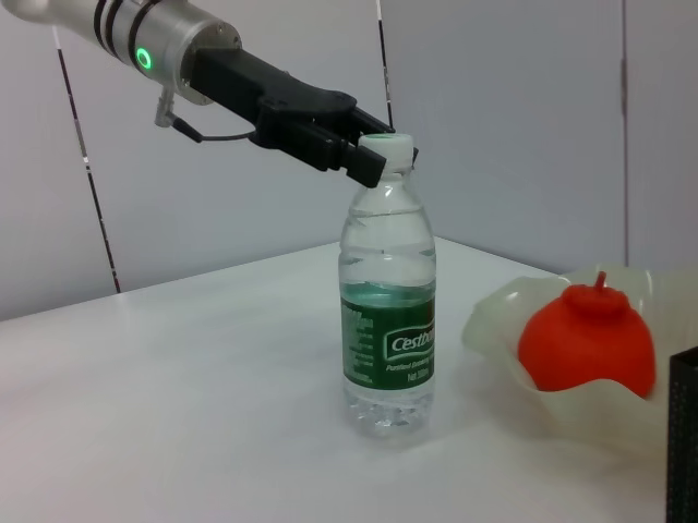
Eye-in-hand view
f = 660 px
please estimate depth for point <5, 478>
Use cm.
Around 43.8 cm
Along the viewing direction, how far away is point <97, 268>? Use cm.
Around 83.4 cm
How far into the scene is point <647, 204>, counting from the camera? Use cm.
Around 57.4 cm
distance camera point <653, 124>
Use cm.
Around 55.1 cm
